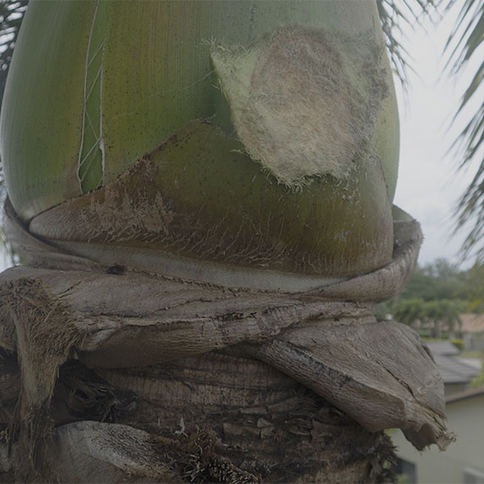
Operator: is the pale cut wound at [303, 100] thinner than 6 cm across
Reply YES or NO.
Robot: NO
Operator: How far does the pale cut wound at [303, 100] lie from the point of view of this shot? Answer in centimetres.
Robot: 74.6 cm
